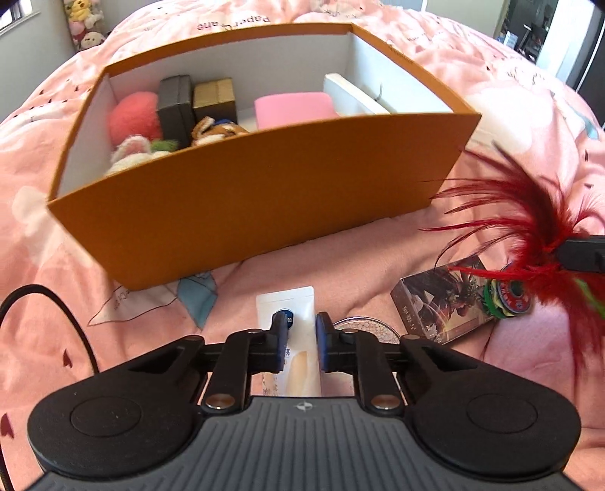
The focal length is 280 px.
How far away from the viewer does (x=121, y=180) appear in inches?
4.54

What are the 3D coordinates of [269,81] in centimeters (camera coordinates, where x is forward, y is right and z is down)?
(30.2, -4.3, -21.1)

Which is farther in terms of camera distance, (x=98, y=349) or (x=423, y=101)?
(x=423, y=101)

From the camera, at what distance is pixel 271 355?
0.09 meters

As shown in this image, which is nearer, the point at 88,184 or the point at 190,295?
the point at 88,184

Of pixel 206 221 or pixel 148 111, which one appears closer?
pixel 206 221

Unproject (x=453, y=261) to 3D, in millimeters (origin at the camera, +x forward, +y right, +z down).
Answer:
(233, 137, 9)

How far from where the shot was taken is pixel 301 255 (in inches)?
8.93

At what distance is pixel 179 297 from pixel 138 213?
88 mm

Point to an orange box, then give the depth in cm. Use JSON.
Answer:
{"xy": [264, 196], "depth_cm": 16.9}

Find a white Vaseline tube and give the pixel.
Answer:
(291, 340)

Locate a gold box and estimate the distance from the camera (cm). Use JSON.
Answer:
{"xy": [215, 96], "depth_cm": 24.9}

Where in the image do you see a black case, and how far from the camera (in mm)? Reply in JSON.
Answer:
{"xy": [174, 101], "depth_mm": 219}

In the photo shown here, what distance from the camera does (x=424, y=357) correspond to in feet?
0.26

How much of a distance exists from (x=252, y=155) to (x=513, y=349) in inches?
9.15

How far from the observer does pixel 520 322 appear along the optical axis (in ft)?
0.56

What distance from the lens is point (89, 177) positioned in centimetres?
16.1

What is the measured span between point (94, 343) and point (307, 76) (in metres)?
0.37

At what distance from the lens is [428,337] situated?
0.17 metres

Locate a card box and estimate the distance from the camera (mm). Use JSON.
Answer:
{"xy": [442, 306], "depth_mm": 188}

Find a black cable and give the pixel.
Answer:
(69, 313)

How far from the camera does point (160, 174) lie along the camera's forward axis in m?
0.12

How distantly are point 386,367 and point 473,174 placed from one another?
0.863ft
